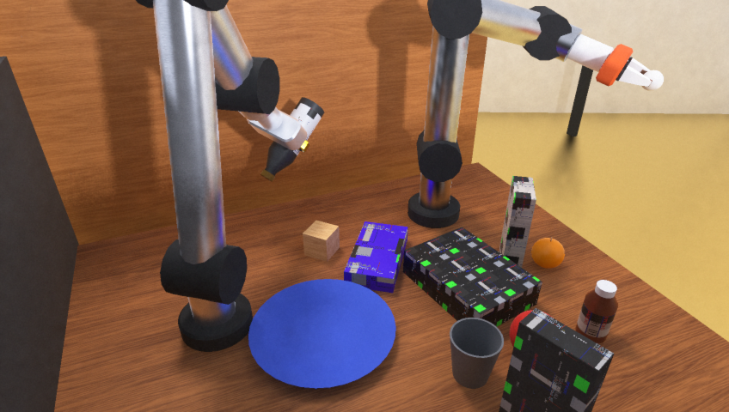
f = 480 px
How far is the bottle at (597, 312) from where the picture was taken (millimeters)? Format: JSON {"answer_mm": 783}
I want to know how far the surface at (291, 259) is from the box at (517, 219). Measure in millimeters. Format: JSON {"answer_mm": 461}
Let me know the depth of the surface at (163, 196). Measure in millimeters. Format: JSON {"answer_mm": 1129}
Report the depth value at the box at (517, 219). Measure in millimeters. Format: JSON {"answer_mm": 900}
